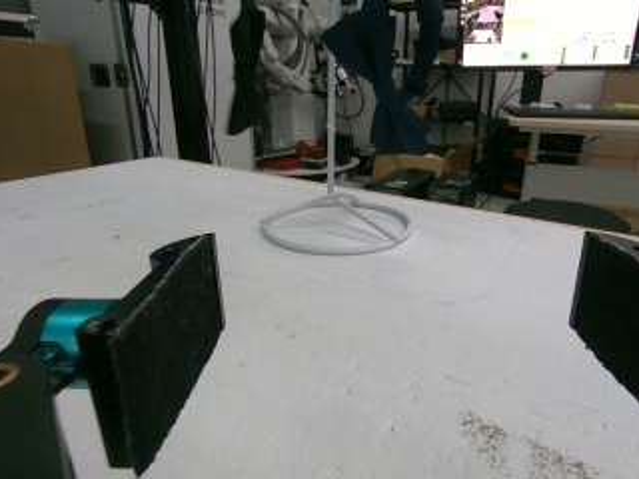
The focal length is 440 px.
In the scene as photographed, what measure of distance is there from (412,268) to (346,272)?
1.93 inches

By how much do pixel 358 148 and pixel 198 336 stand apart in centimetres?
344.8

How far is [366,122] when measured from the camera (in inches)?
134.59

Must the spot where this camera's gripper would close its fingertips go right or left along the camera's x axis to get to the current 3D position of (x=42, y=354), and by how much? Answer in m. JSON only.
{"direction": "left", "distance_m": 0.057}

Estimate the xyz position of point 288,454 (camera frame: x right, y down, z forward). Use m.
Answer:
(-0.011, 0.081, 0.165)

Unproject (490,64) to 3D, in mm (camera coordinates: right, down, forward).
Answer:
(636, -651, 1565)

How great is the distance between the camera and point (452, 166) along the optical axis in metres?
2.516

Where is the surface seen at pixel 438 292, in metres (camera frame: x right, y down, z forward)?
(0.078, 0.035, 0.279)

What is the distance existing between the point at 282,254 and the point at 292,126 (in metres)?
2.886

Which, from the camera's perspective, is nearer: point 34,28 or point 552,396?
point 552,396

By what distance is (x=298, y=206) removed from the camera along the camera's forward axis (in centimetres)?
44.6

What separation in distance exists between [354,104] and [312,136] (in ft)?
1.511

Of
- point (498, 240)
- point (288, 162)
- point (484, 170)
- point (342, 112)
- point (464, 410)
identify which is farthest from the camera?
point (342, 112)

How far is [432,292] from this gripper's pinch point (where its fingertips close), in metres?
0.180

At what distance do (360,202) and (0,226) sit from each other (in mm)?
337

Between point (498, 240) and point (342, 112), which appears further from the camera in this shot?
point (342, 112)

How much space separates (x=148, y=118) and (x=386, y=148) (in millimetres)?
1331

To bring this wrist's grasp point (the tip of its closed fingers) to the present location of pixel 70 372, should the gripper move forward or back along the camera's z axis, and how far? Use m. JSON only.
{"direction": "back", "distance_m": 0.046}

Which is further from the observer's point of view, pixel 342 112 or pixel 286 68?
pixel 342 112

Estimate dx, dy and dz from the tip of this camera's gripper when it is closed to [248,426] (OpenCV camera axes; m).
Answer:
(-0.046, 0.070, 0.067)

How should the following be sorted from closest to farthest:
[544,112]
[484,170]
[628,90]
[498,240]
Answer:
[498,240], [544,112], [628,90], [484,170]

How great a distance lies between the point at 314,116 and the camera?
322.3 centimetres

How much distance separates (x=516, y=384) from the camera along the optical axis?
0.639 feet

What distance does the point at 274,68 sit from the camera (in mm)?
2773

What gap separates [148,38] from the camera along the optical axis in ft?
5.092

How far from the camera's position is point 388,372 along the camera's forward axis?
0.207 metres

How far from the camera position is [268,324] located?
250 millimetres
